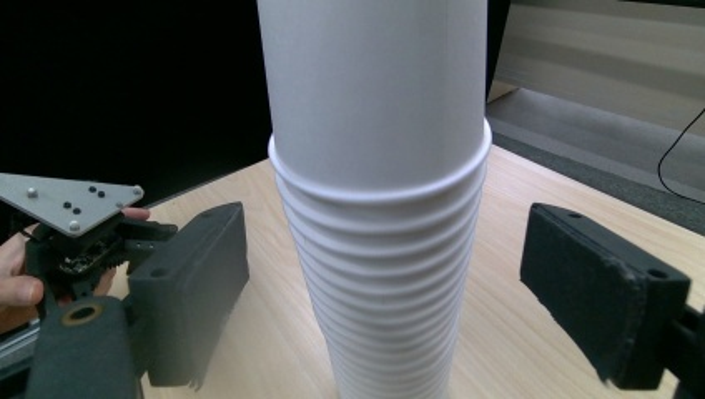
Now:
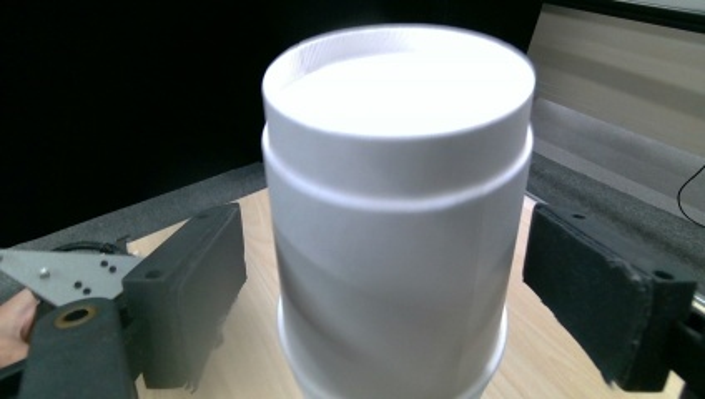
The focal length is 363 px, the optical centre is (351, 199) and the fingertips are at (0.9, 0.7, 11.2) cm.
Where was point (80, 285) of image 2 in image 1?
[69, 205]
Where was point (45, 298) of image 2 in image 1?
[35, 216]
